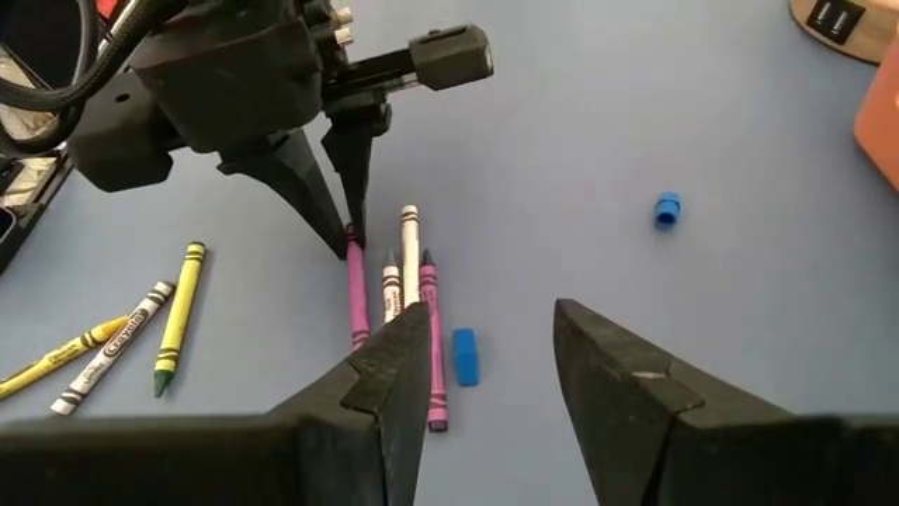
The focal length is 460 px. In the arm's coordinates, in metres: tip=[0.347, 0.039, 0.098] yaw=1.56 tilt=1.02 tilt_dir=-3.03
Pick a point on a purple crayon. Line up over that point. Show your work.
Purple crayon: pixel (441, 423)
Spot straight below the gripper: (516, 439)
Error right in the image ≈ -0.030 m
Error up in the image ≈ 0.006 m
Image right, in the arm's axes = (cos(yaw), sin(yaw)) = (cos(1.56), sin(1.56)) = (0.011, 1.000)
Image up, in the arm's axes = (-sin(yaw), cos(yaw)) = (-1.000, 0.011)
Move = error right × image right + error up × image up = -0.030 × (0.011, 1.000) + 0.006 × (-1.000, 0.011) = (-0.006, -0.030) m
Goal = tip + move = (0.347, 0.039) + (-0.006, -0.030) = (0.341, 0.009) m
Distance to move = √((-0.006)² + (-0.030)²) = 0.031 m
Lined up before moving (within 0.02 m)? 0.031 ≥ 0.02, so no
